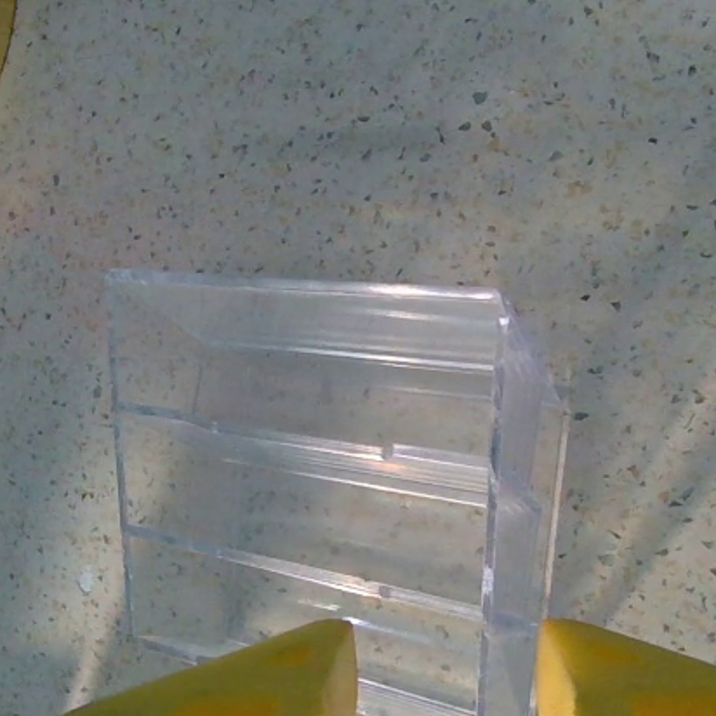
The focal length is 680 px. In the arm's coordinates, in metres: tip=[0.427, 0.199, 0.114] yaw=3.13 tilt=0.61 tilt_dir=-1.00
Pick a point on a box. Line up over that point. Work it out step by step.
Box: pixel (313, 499)
Where the gripper would land: (575, 542)
Offset right in the picture ≈ -0.083 m
Offset up in the picture ≈ 0.009 m
Picture right, in the arm's axes = (cos(yaw), sin(yaw)) = (cos(3.13), sin(3.13)) = (-1.000, 0.012)
Picture up, in the arm's axes = (-sin(yaw), cos(yaw)) = (-0.012, -1.000)
Move = offset right × picture right + offset up × picture up = -0.083 × (-1.000, 0.012) + 0.009 × (-0.012, -1.000) = (0.083, -0.010) m
Target = tip + move = (0.427, 0.199) + (0.083, -0.010) = (0.510, 0.189) m
Distance to move = √(0.083² + (-0.010)²) = 0.084 m
Lined up before the move (within 0.02 m)? 0.084 ≥ 0.02, so no
